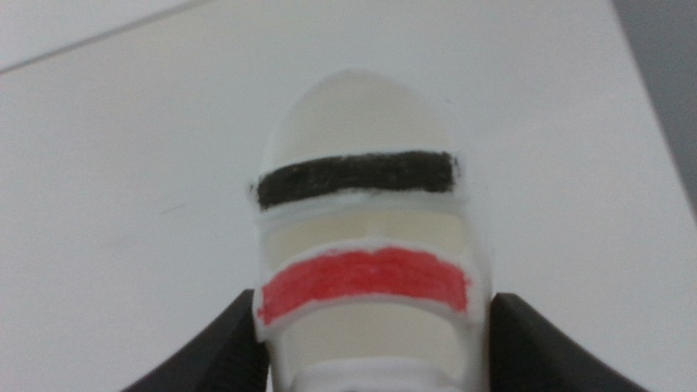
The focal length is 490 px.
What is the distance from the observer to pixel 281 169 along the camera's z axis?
0.107 meters

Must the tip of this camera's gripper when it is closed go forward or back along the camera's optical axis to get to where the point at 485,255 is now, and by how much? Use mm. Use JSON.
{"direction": "forward", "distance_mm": 130}

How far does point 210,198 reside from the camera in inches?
9.98

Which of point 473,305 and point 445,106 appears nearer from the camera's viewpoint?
point 473,305

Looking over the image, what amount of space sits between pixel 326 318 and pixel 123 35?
0.737ft

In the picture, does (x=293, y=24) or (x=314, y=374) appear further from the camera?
(x=293, y=24)

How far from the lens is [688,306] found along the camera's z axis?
0.809 ft

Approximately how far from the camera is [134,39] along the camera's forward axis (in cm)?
25.7

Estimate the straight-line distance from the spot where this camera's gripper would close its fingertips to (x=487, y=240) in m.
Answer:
0.145

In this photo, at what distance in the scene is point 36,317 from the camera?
0.815 ft

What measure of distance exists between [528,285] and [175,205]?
0.184 metres

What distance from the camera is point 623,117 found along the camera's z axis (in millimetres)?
251

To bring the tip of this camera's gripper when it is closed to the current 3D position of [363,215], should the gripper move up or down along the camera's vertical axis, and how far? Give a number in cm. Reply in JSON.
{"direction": "up", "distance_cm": 2.8}

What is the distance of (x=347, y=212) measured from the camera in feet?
0.320

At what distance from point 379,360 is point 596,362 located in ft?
0.123

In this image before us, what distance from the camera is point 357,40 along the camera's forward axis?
260 mm

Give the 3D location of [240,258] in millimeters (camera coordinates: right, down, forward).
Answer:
(-55, 32, 251)

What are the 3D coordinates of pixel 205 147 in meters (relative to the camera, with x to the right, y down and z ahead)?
(-0.074, -0.025, 0.256)

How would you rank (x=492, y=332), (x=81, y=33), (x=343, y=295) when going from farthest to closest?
1. (x=81, y=33)
2. (x=492, y=332)
3. (x=343, y=295)

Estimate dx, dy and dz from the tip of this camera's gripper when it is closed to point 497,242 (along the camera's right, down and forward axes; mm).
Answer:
(68, -8, 130)

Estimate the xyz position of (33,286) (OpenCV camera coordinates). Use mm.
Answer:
(-159, 46, 250)

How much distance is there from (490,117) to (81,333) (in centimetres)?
23.4

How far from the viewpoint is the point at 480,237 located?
249 millimetres

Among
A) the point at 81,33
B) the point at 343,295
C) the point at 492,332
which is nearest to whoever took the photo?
the point at 343,295

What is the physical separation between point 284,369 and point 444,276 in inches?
1.45

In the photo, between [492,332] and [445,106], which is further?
[445,106]

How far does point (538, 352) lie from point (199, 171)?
8.03 inches
